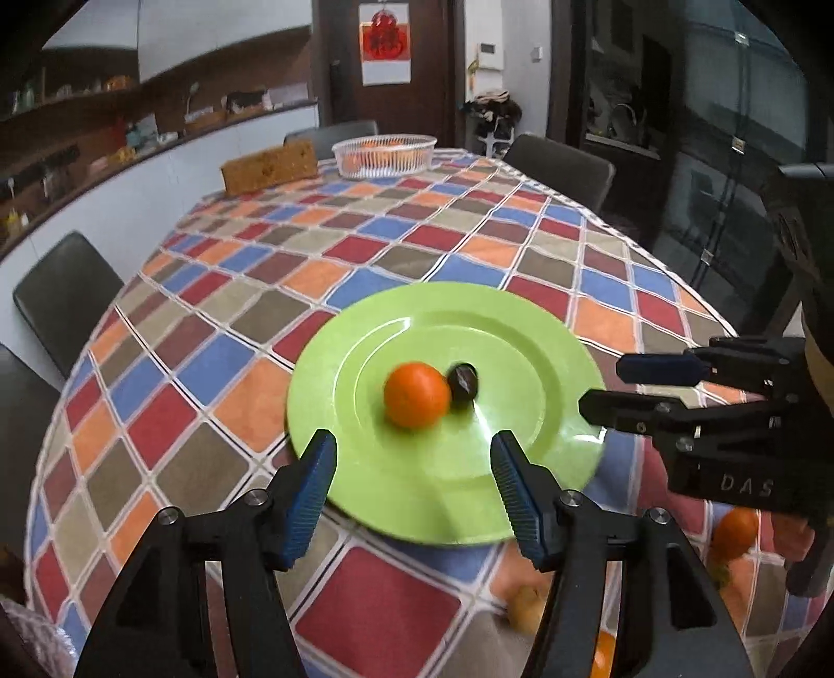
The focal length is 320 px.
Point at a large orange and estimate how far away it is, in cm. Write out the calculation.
Pixel: (418, 394)
Opposite edges: (383, 395), (450, 395)
Apparent size = 450 - 383 = 67 px
Physical size: about 4.1 cm
Distance = focal length * physical size / apparent size = 320 * 4.1 / 67 = 19.6 cm
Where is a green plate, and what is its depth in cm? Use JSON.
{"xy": [424, 486], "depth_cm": 16.9}
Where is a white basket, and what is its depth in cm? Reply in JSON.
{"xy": [380, 156], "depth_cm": 62.4}
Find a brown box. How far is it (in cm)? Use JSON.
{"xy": [276, 166], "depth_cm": 65.8}
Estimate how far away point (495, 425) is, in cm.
20.2
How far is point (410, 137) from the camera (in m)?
0.743
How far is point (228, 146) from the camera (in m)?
1.274
